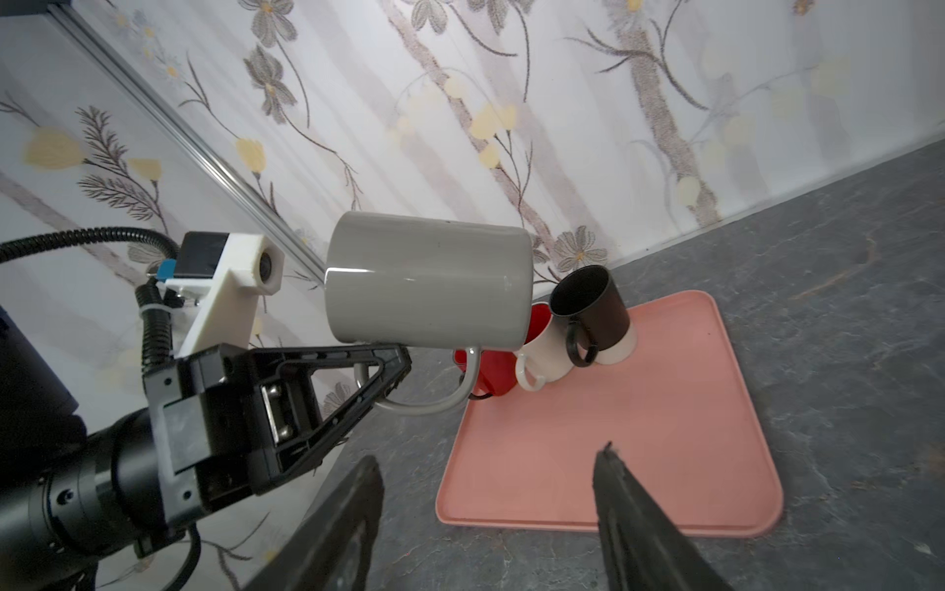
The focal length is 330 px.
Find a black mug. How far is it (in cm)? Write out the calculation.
Pixel: (598, 309)
Edges: (573, 271), (604, 349)
Apparent size = √((604 - 573)² + (349 - 271)²) = 84 px
Actual size ≈ 10.8 cm
Distance = focal length × actual size / apparent size = 330 × 10.8 / 84 = 42.4 cm
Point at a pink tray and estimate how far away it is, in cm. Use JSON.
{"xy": [667, 403], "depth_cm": 36.1}
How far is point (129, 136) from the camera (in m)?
0.663
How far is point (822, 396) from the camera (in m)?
0.285
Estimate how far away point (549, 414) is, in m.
0.450
